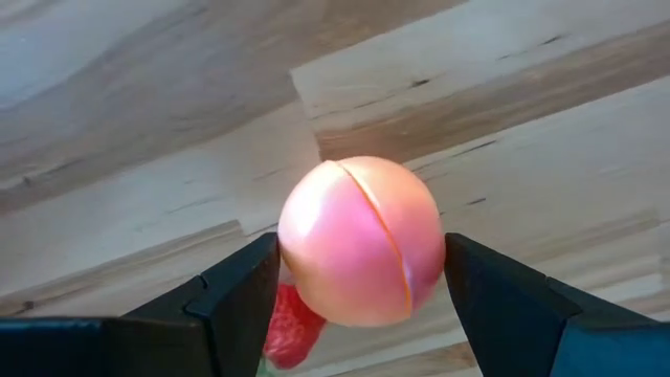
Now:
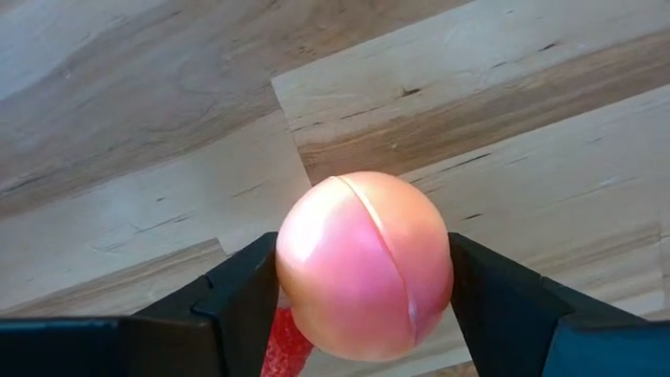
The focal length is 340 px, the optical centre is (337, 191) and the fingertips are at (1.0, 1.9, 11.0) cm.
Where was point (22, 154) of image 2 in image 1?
[60, 141]
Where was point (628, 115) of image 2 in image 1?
[629, 106]
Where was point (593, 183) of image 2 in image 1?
[593, 171]
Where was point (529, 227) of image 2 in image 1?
[533, 211]
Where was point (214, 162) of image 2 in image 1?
[237, 148]
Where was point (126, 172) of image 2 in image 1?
[156, 157]
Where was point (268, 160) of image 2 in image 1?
[287, 146]
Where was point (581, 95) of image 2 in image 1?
[582, 86]
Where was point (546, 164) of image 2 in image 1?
[550, 151]
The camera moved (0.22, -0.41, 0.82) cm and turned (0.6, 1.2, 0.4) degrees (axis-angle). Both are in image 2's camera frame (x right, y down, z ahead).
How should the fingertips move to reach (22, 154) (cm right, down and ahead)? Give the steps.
Match in image 1: (60, 141)
Lens distortion: small
Without the rotation = (60, 141) rotated by (-0.6, -1.2, -0.4) degrees = (48, 146)
Disparity in x = 48 - 22 = 26 px
Pixels from centre = 48 - 337 = -289 px
Depth = (focal length · move right - pixels from centre · move ahead) / disparity = (340 · 0.22 - (-289) · 0.82) / 26 = (74.8 - (-236.98)) / 26 = 311.78 / 26 = 12.0 cm
Right of the camera ≈ -11.3 cm
Down from the camera ≈ -1.3 cm
Offset = (right, down, depth) - fingertips = (-11.3, -1.3, 12.0) - (1.0, 1.9, 11.0) = (-12.3, -3.2, 1.0) cm
Would closing now pinch that exact spot? no
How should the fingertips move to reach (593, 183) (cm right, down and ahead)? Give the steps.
Match in image 1: (593, 171)
Lens distortion: small
Without the rotation = (593, 171) rotated by (-0.6, -1.2, -0.4) degrees = (582, 173)
Disparity in x = 582 - 593 = -11 px
Pixels from centre = 582 - 337 = 245 px
Depth = (focal length · move right - pixels from centre · move ahead) / disparity = (340 · 0.22 - 245 · 0.82) / (-11) = (74.8 - 200.9) / (-11) = -126.1 / (-11) = 11.5 cm
Right of the camera = (x - centre x) · depth / focal length = (593 - 337) · 11.5 / 340 = 8.7 cm
Down from the camera = (y - centre y) · depth / focal length = (183 - 191) · 11.5 / 340 = -0.3 cm
Offset = (right, down, depth) - fingertips = (8.7, -0.3, 11.5) - (1.0, 1.9, 11.0) = (7.7, -2.2, 0.5) cm
Would closing now pinch that exact spot? no
